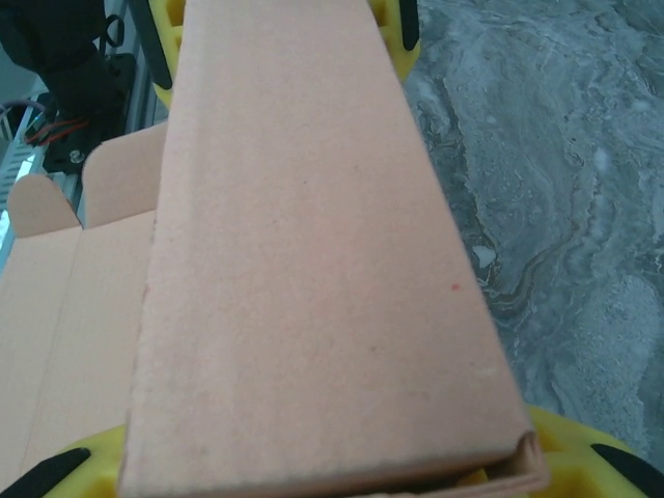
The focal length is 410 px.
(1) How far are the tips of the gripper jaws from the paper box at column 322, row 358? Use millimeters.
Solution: ~48 millimeters.
